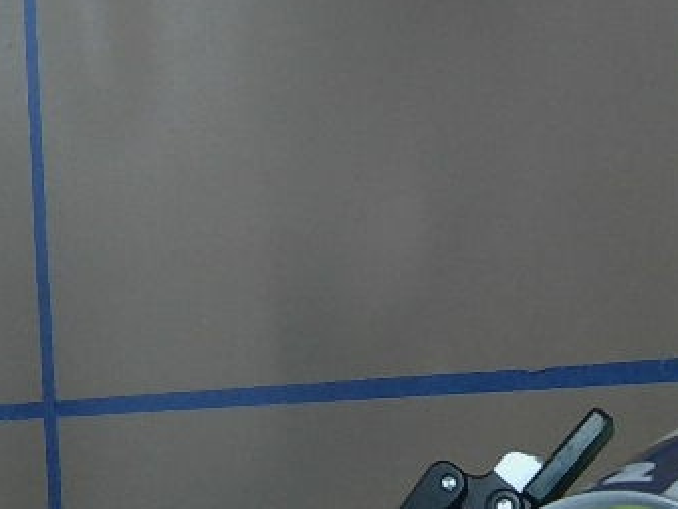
What's the z-distance of point (313, 366) from the camera (millimetres)? It's about 483 millimeters away.
From the camera's point of view, which is nearer: point (539, 186) or point (190, 184)? Point (539, 186), I think.
Could you estimate how far point (87, 23) is from the camera (millimetres)? The depth is 575 millimeters.
Estimate the camera's range to point (3, 461). Measure in millimetres. 597 millimeters.
